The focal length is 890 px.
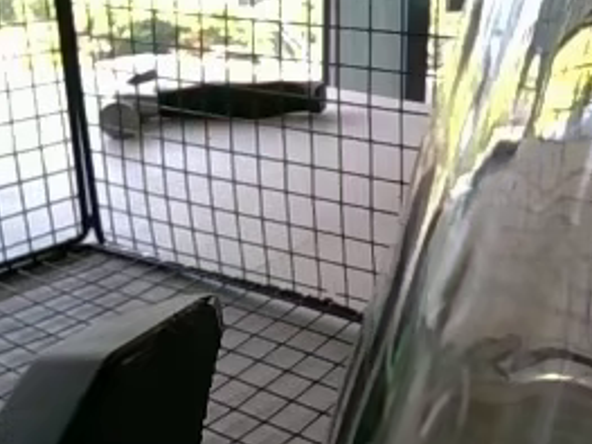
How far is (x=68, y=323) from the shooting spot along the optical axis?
0.33 meters

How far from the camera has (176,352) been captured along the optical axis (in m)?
0.09

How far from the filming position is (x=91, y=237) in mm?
411

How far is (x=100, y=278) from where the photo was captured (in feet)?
1.21

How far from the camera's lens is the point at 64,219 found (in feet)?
1.35

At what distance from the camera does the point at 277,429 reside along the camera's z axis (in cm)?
26.0

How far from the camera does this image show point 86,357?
77 mm

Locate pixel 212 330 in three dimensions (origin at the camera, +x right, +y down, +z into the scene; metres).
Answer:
(-0.009, 0.012, 0.098)

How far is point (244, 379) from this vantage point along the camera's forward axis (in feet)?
0.95

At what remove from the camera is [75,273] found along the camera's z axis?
37.5cm
